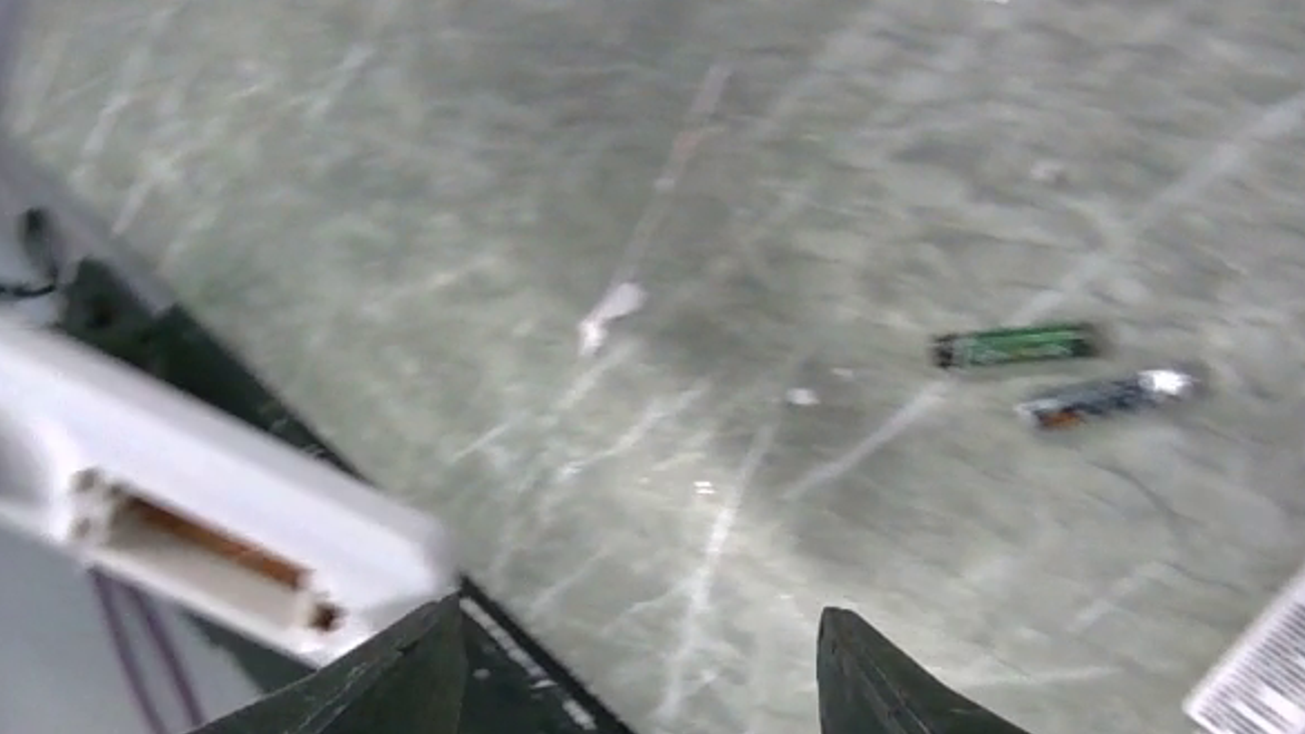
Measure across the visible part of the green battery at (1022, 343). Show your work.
Real span ≈ 4.5 cm
Edge pixels: (932, 352), (1101, 336)
Span in pixels = √((1101 - 932)² + (352 - 336)²) = 170 px
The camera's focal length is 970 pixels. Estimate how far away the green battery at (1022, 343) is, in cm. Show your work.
Distance from the camera = focal length × real span / span in pixels = 970 × 4.5 / 170 = 25.7 cm
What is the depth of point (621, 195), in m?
0.34
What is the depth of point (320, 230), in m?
0.44
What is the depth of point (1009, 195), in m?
0.27
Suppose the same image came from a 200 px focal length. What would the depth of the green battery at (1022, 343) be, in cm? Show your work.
Distance from the camera = focal length × real span / span in pixels = 200 × 4.5 / 170 = 5.3 cm
